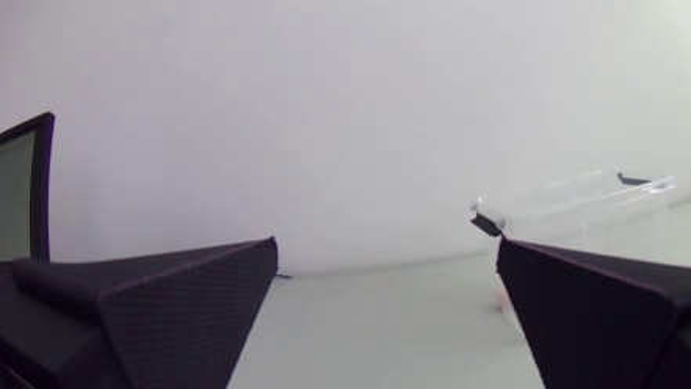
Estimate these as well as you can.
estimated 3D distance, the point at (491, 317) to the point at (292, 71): 26.3 in
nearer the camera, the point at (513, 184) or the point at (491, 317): the point at (491, 317)
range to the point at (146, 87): 34.6 in
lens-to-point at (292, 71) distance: 31.4 in
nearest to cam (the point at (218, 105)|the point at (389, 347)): the point at (389, 347)
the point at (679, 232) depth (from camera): 19.8 in
